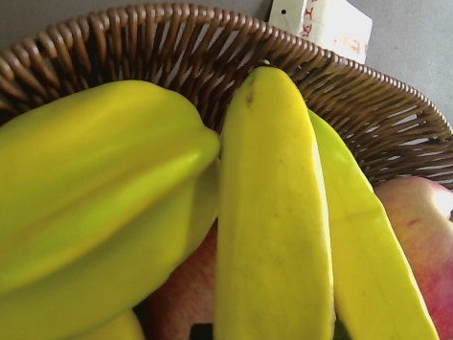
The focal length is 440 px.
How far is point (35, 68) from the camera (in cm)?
14.1
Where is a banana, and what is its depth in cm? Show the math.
Location: (274, 270)
Opposite edges: (219, 203), (326, 203)
Size in the image = 326 - 219 = 107 px
Actual size: about 2.9 cm
Depth = focal length * actual size / size in the image = 440 * 2.9 / 107 = 11.9 cm
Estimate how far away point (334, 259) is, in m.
0.18
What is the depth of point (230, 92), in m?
0.20
